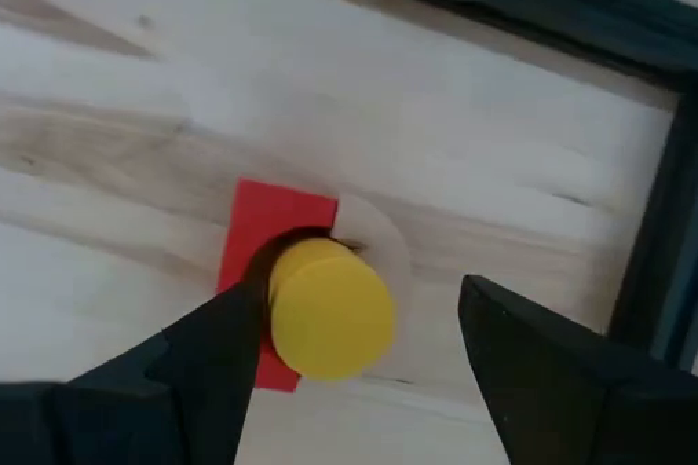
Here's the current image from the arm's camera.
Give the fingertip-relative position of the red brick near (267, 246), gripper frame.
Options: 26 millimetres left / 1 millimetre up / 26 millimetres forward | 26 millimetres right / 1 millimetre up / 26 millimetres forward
26 millimetres left / 1 millimetre up / 26 millimetres forward
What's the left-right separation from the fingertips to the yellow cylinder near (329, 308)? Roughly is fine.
8 millimetres left
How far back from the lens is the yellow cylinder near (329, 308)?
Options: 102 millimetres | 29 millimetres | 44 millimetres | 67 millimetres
102 millimetres
